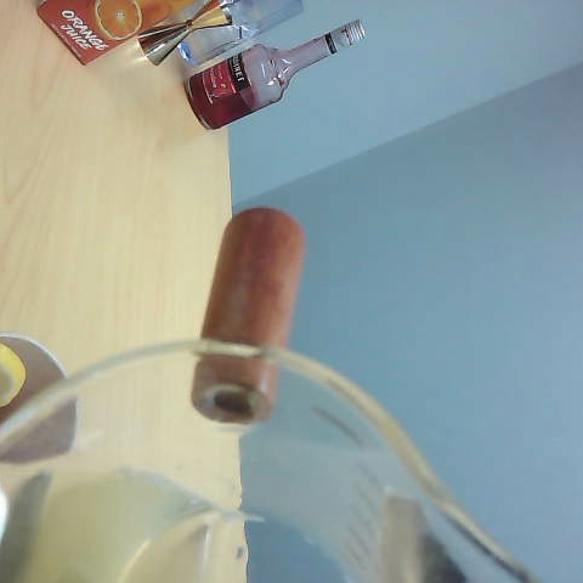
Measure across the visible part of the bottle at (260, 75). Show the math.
Actual size ≈ 27.4 cm
Edges: (192, 108), (362, 27)
Size in the image = √((362 - 192)² + (108 - 27)²) = 188 px
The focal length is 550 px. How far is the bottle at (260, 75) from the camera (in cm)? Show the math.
Distance = focal length × actual size / size in the image = 550 × 27.4 / 188 = 80.2 cm
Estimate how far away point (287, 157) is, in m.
2.201
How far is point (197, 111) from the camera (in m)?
0.850
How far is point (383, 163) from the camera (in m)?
2.114
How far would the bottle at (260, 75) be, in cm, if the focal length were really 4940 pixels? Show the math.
Distance = focal length × actual size / size in the image = 4940 × 27.4 / 188 = 720.0 cm
